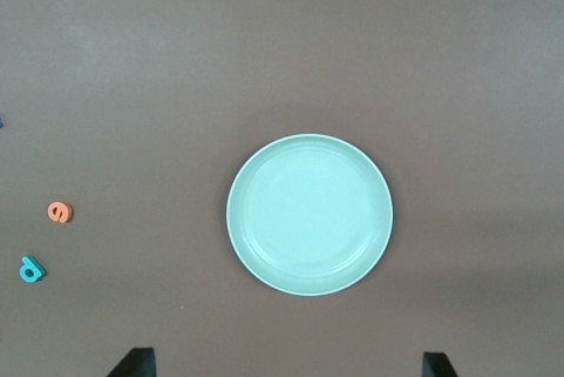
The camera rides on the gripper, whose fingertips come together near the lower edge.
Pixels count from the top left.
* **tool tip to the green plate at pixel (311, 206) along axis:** 15.8 in
